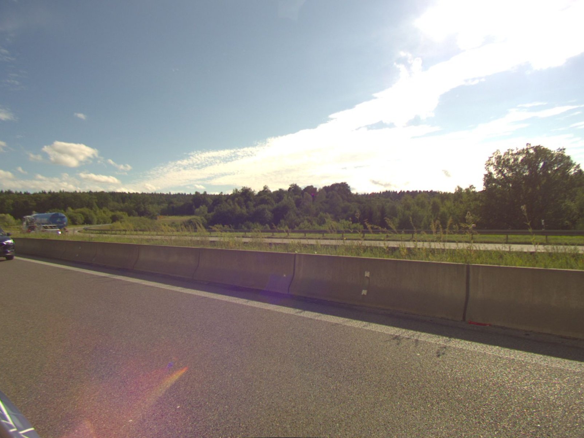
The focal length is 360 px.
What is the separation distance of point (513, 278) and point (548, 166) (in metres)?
60.1

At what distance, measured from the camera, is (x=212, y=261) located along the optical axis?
9.65 m

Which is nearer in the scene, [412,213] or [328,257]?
[328,257]

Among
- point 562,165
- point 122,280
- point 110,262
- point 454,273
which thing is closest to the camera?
point 454,273

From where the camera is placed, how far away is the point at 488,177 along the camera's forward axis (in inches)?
2408

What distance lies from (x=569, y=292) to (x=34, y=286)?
36.6 ft

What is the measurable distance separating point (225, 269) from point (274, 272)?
170 centimetres

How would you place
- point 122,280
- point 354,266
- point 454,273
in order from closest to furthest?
point 454,273
point 354,266
point 122,280

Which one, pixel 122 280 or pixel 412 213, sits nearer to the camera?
pixel 122 280

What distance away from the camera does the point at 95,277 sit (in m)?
10.4

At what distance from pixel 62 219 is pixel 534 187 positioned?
221 feet

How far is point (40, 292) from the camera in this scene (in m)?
8.36

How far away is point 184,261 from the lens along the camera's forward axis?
10.5 m

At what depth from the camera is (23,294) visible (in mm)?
8074

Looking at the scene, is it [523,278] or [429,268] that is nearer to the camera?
[523,278]

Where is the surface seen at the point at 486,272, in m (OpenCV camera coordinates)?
(2.89, 0.77, 5.48)

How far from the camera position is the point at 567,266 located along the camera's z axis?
5.19 meters

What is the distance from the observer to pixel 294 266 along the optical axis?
7.83 metres

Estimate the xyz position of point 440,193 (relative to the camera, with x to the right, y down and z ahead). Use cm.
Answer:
(3170, -525, 7819)

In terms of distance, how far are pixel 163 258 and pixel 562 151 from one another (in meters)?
63.5

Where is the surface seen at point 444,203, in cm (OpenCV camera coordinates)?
(2725, -274, 6546)

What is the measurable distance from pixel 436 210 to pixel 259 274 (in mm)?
62585

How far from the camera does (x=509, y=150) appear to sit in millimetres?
60121
